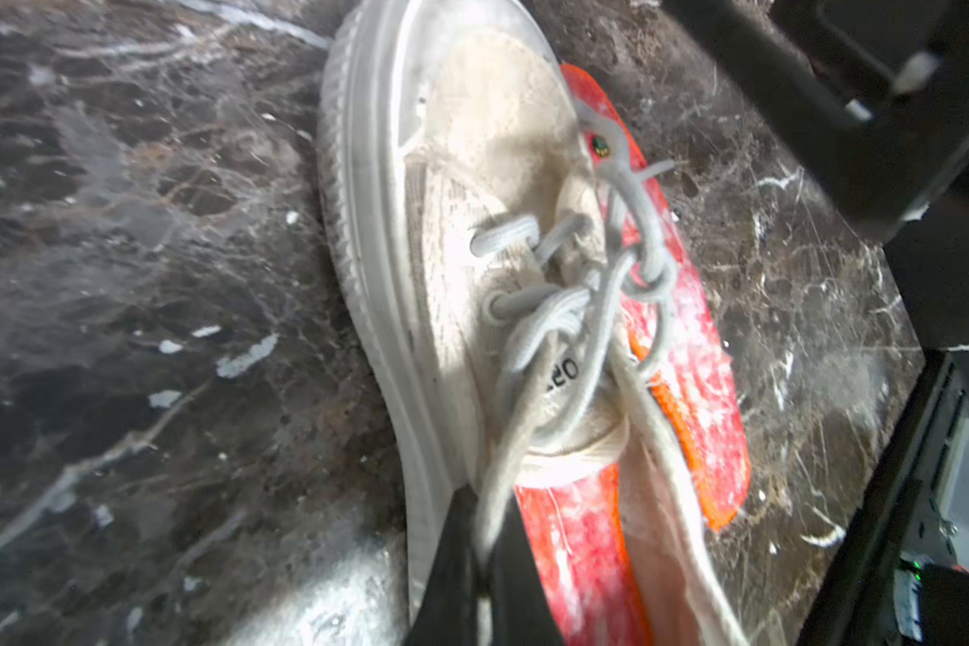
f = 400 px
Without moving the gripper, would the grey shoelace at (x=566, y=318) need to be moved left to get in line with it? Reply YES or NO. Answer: YES
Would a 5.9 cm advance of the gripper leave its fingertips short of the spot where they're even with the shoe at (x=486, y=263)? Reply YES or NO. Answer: NO
